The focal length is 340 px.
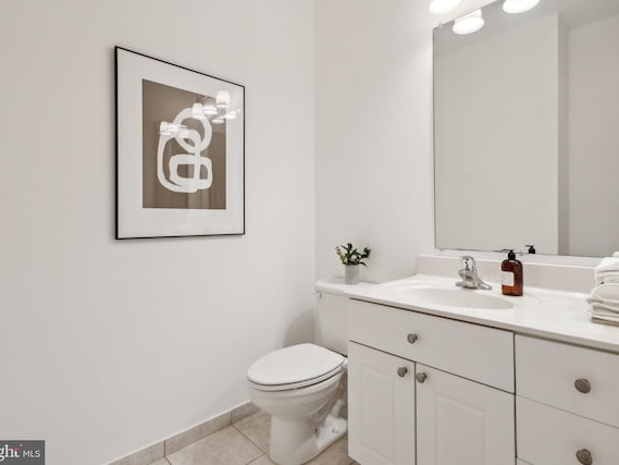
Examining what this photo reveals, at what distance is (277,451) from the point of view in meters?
1.53

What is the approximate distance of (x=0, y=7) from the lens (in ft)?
4.05

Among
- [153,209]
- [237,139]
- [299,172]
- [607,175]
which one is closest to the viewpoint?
[607,175]

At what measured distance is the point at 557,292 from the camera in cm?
126

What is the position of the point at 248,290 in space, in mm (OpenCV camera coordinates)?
(-350, 333, 1951)

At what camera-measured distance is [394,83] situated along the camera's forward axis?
182 centimetres

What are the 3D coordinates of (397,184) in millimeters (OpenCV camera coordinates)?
(479, -260, 1814)

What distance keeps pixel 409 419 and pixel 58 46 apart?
1.92 meters

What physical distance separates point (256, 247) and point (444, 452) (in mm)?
1330

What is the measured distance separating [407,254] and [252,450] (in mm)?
1239

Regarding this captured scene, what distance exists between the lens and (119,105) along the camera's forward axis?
4.78ft

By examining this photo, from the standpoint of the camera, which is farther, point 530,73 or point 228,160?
point 228,160

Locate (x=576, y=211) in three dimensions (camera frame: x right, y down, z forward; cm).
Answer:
(101, -8, 125)

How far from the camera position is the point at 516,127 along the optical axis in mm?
1398

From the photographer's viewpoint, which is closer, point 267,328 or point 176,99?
point 176,99

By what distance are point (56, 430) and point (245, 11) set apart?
2.20m

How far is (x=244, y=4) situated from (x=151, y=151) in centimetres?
104

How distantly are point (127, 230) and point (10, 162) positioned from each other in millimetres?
452

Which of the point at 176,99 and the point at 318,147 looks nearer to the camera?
the point at 176,99

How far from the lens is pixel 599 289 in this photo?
0.91 m

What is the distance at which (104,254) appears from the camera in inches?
57.3

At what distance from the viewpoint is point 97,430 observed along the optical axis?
144 centimetres

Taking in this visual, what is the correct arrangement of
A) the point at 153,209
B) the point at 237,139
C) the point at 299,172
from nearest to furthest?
the point at 153,209, the point at 237,139, the point at 299,172
